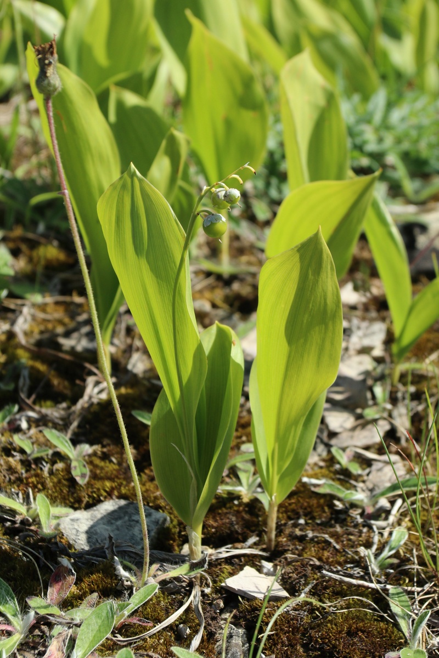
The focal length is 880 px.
- What distance is the gray stone at (x=112, y=523) from the camera at?
- 37.7 cm
- Where along the depth axis is the dried flower head, counting from the camera?
- 29.8 cm
- Grasp planning: width of the sunlit leaf at (x=293, y=353)?
- 3.1 cm
- How much length does the dried flower head have?
- 1.8 cm
- Who's closer to the camera, the pale green leaf blade at (x=84, y=175) or the lily of the valley plant at (x=176, y=341)?
- the lily of the valley plant
